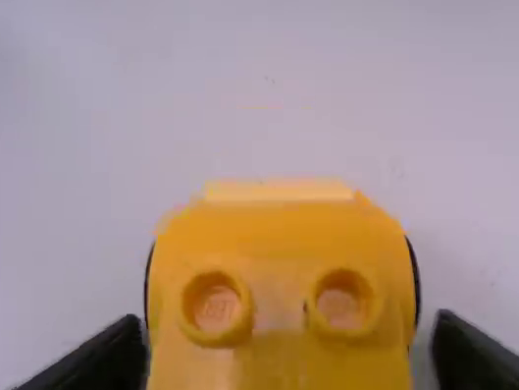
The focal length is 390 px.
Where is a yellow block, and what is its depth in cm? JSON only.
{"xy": [282, 305], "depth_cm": 6.3}
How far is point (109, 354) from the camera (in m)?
0.073
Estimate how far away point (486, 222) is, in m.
0.120
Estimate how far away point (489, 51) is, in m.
0.160
